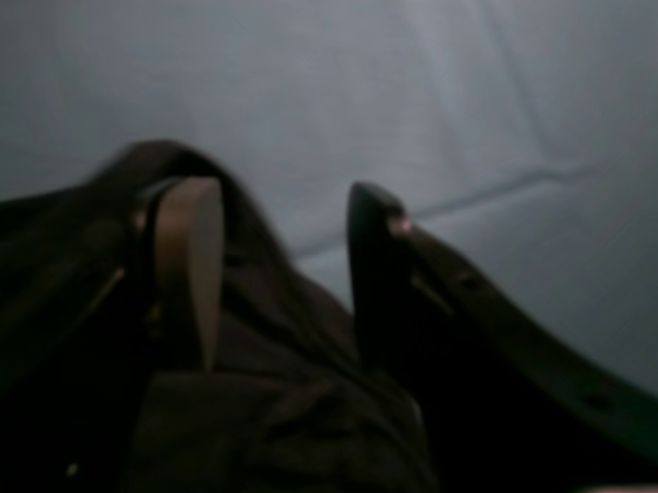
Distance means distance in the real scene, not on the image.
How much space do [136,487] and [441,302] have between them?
0.576 feet

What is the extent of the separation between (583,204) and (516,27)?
5.44 inches

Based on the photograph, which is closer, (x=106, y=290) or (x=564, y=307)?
(x=106, y=290)

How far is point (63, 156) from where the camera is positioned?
0.215 metres

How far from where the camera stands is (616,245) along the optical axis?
32.0cm

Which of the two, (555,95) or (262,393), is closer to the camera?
(262,393)

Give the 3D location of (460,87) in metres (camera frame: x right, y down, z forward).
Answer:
(0.087, -0.108, 0.310)

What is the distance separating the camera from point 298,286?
229 millimetres

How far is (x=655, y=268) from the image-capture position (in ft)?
1.071

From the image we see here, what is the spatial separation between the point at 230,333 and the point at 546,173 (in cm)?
23.5

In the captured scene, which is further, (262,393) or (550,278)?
(550,278)

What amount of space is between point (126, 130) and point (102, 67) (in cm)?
4.0

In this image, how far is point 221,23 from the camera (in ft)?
0.860

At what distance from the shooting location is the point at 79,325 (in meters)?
0.067

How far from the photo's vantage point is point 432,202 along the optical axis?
0.924 feet

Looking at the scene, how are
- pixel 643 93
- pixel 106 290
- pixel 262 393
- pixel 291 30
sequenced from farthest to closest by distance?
pixel 643 93
pixel 291 30
pixel 262 393
pixel 106 290

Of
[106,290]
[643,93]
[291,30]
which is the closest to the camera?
[106,290]

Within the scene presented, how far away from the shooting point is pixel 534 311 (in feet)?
0.943

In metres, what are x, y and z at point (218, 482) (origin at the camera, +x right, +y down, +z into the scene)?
(-0.049, 0.104, 0.195)

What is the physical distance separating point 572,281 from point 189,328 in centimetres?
27.8

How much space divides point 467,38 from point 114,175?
26.7 cm

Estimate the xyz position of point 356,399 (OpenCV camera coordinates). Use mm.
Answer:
(12, 75, 222)

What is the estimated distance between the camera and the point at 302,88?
27.1 centimetres
